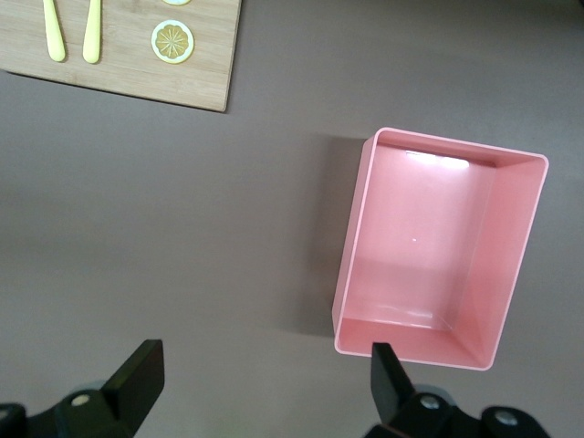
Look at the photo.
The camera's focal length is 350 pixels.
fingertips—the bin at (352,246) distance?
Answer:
about 34.7 centimeters
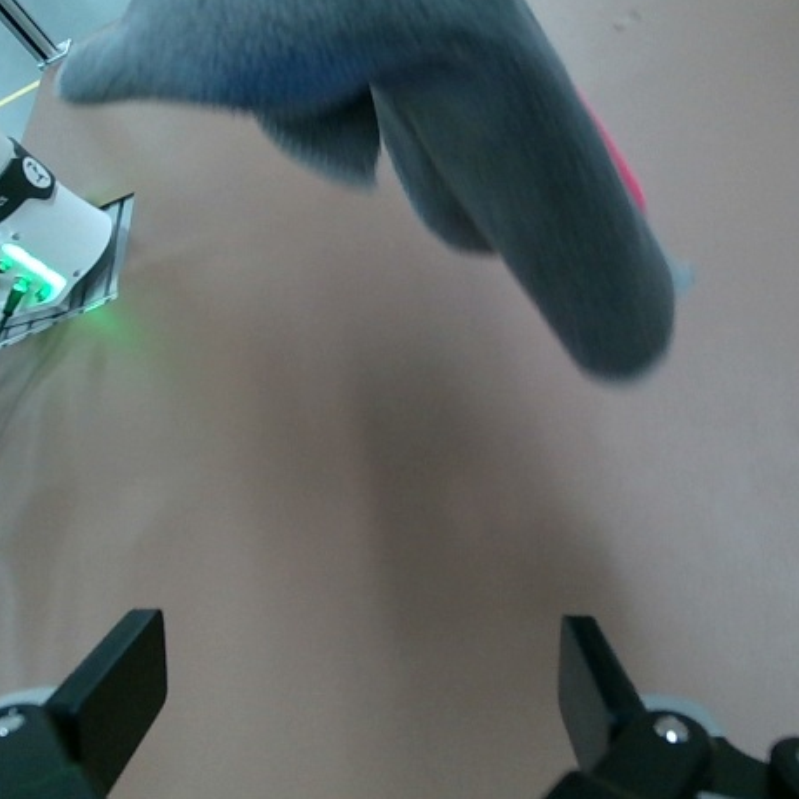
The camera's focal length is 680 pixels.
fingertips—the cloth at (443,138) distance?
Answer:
about 14.2 centimeters
